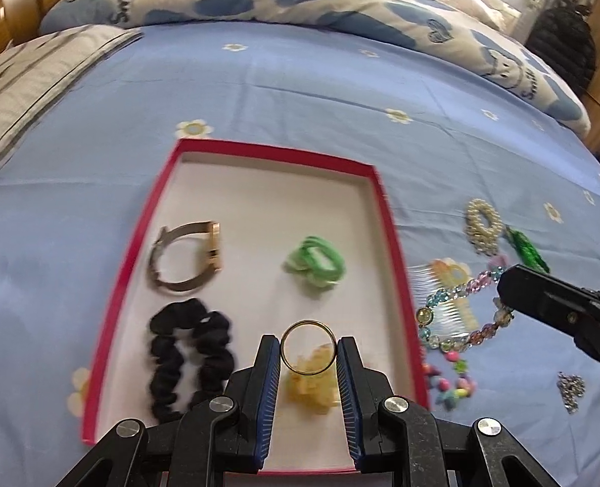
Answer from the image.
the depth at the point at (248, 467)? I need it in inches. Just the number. 2.5
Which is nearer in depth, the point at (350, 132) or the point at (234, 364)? point at (234, 364)
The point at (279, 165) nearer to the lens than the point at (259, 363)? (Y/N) N
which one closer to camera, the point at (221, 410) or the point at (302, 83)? point at (221, 410)
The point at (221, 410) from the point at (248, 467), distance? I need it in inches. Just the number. 0.7
